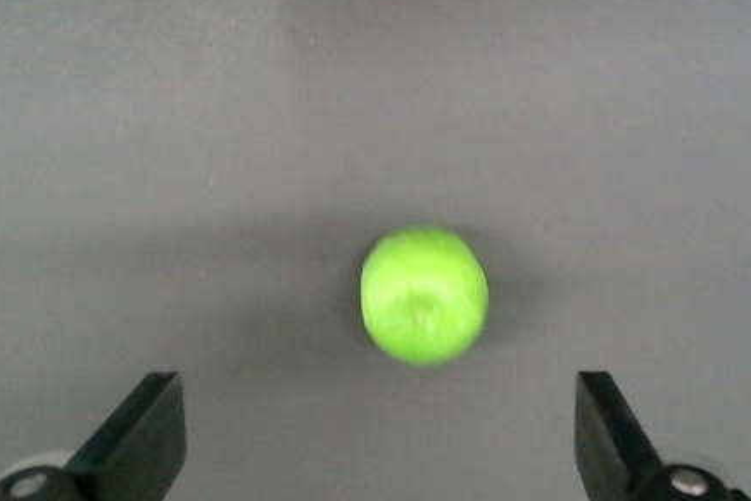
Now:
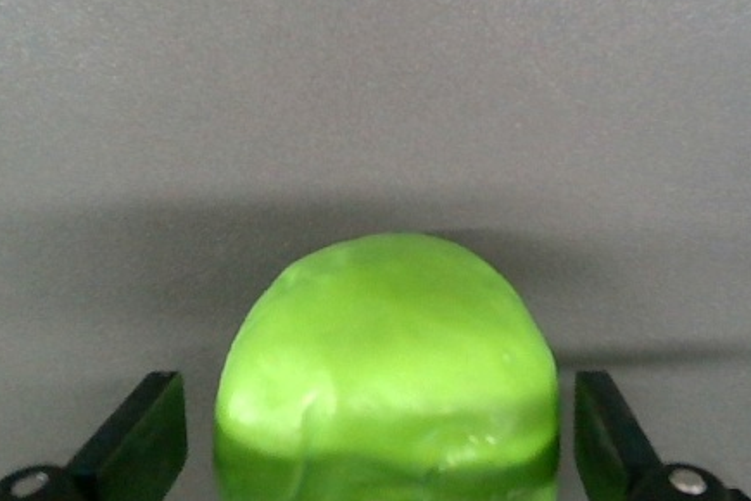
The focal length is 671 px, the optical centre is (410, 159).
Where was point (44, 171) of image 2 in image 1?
[270, 207]
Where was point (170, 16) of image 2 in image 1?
[325, 144]
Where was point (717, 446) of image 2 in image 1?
[552, 322]
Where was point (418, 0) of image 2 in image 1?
[427, 139]
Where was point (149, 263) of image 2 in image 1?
[314, 245]
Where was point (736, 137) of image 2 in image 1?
[555, 194]
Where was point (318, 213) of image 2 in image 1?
[386, 224]
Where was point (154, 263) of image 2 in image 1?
[316, 245]
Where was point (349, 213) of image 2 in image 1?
[399, 224]
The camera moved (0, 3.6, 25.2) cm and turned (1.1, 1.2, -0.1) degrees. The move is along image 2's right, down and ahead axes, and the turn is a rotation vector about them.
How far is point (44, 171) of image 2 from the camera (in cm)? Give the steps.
In image 1: (270, 207)
Lens distortion: small
Without the rotation = (270, 207) rotated by (-1.1, -1.2, 0.1) degrees = (255, 220)
Shift in x = 255 - 44 = 211 px
Pixels from centre = 255 - 410 = -155 px
Depth = (focal length * move right - pixels from centre * move ahead) / shift = (671 * 0 - (-155) * 25.2) / 211 = (0 - (-3906)) / 211 = 3906 / 211 = 18.5 cm
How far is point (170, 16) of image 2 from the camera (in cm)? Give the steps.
In image 1: (325, 144)
Lens distortion: small
Without the rotation = (325, 144) rotated by (-1.1, -1.2, 0.1) degrees = (311, 157)
Shift in x = 311 - 170 = 141 px
Pixels from centre = 311 - 410 = -99 px
Depth = (focal length * move right - pixels from centre * move ahead) / shift = (671 * 0 - (-99) * 25.2) / 141 = (0 - (-2494.8)) / 141 = 2494.8 / 141 = 17.7 cm
